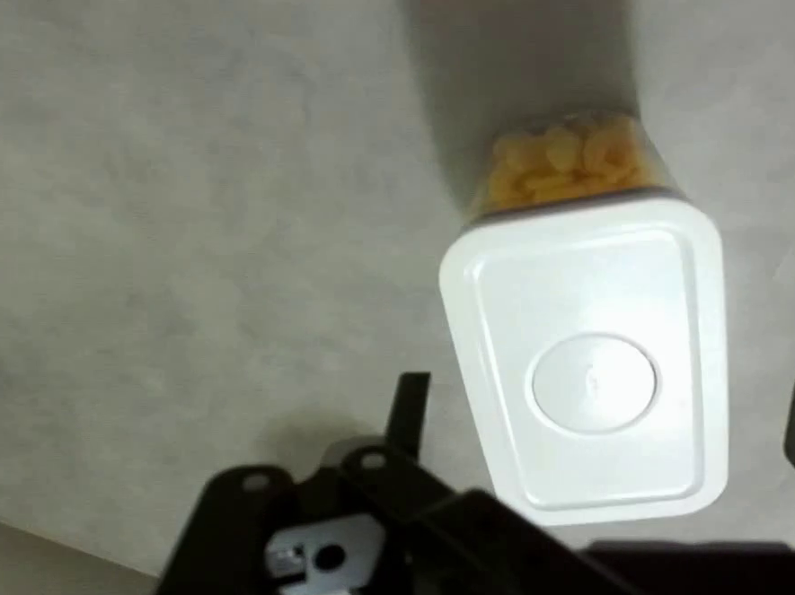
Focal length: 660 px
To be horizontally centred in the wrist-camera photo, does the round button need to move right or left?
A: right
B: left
B
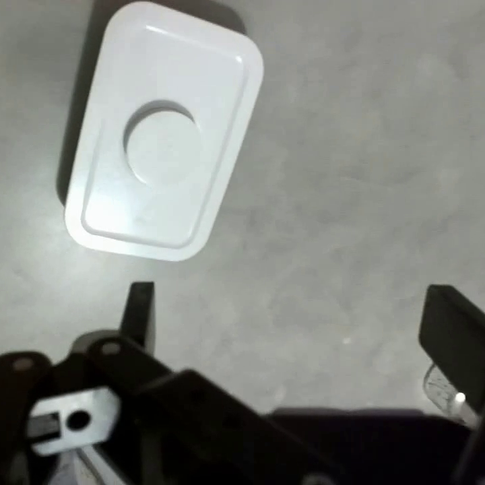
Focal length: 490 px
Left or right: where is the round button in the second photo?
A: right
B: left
B
